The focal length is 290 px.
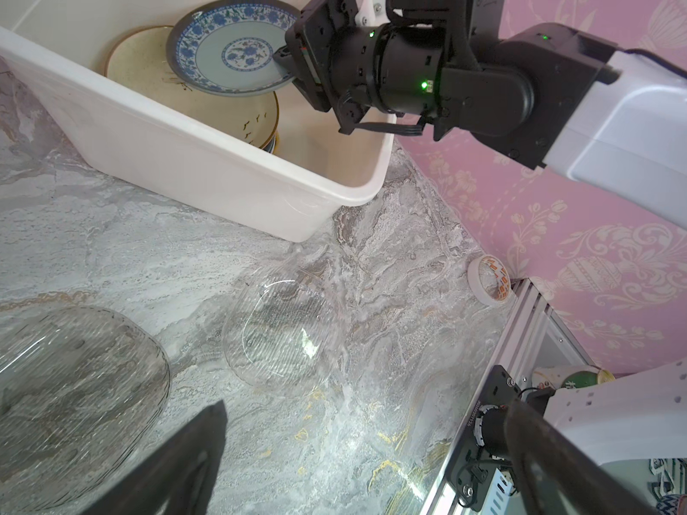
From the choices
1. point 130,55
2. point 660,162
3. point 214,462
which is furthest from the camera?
point 130,55

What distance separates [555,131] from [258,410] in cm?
37.5

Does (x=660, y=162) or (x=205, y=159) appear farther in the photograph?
(x=205, y=159)

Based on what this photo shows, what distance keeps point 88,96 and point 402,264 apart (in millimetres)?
408

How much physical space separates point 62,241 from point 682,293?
0.867 m

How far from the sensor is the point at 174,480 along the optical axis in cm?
7.6

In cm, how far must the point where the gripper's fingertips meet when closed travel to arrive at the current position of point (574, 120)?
18.0

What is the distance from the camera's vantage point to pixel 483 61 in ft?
0.545

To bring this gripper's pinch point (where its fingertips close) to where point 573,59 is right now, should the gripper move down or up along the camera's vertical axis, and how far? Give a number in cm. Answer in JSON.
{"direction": "up", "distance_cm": 14.4}

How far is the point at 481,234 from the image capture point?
0.631 m

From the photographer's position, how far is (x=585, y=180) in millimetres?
163

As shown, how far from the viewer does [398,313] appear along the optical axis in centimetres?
45.9

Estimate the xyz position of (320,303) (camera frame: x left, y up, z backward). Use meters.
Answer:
(0.030, -0.060, -0.414)

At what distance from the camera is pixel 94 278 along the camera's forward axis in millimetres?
328

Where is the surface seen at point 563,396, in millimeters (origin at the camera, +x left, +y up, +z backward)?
(-261, -154, -324)

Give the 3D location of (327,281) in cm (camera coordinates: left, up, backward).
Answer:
(2.1, -3.3, -42.8)

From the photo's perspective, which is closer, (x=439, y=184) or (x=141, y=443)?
(x=141, y=443)

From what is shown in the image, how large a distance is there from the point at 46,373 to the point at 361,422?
33.2 cm

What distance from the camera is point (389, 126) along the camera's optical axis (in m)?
0.255

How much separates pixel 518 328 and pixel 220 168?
579 mm

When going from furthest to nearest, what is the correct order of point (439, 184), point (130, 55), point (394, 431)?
point (439, 184), point (394, 431), point (130, 55)

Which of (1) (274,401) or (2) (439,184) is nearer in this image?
(1) (274,401)

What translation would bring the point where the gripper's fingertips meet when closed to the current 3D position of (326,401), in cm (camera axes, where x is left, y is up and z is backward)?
(2.7, -12.4, -28.4)

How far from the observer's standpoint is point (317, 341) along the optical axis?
398 mm

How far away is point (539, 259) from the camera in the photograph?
571mm

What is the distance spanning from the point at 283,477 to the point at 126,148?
0.360 metres

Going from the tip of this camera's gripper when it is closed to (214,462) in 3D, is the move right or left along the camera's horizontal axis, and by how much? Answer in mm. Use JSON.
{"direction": "left", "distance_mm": 46}
